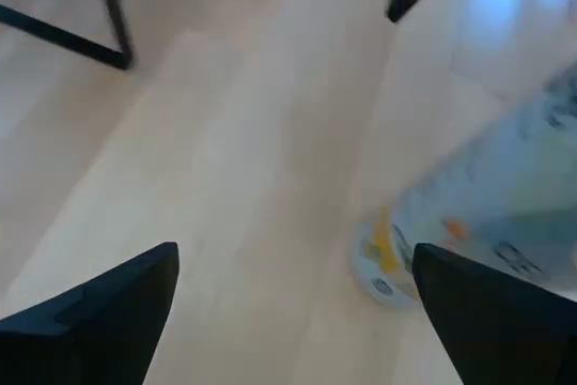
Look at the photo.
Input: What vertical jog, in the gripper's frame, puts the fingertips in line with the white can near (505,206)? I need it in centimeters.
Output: up 1.5
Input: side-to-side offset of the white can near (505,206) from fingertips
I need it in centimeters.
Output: right 6.6
